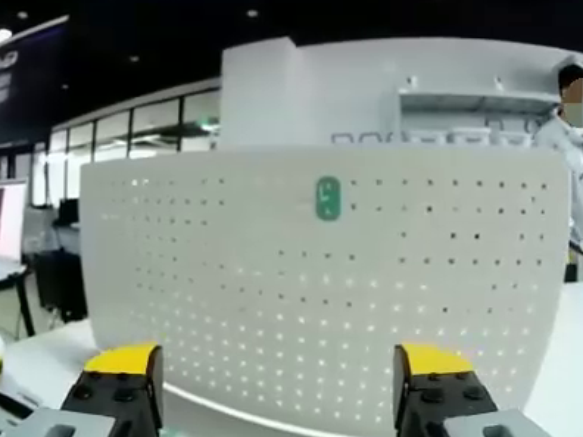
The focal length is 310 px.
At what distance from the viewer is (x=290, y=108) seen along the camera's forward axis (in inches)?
106.71

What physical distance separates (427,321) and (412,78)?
2.154 meters

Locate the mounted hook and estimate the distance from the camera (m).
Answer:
[326,197], 0.320 m

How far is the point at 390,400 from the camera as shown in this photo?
1.021ft

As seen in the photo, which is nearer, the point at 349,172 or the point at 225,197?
the point at 349,172

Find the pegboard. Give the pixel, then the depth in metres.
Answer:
(390, 280), 0.304 metres

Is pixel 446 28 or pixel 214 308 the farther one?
pixel 446 28

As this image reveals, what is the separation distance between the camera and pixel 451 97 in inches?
77.14

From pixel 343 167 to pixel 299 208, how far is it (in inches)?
2.51

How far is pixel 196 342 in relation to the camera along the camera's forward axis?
1.300 ft

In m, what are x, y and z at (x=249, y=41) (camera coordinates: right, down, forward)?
(-0.421, -1.823, 2.837)

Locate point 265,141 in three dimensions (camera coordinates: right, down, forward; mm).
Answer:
(-233, -699, 2789)

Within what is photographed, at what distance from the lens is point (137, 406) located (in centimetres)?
6.4

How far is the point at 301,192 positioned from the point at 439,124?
2.474 metres

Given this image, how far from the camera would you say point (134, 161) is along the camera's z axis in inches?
16.15

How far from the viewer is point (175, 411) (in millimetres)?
375

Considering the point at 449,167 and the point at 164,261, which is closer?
the point at 449,167

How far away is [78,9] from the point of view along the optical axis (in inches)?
76.20

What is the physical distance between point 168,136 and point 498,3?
4141mm
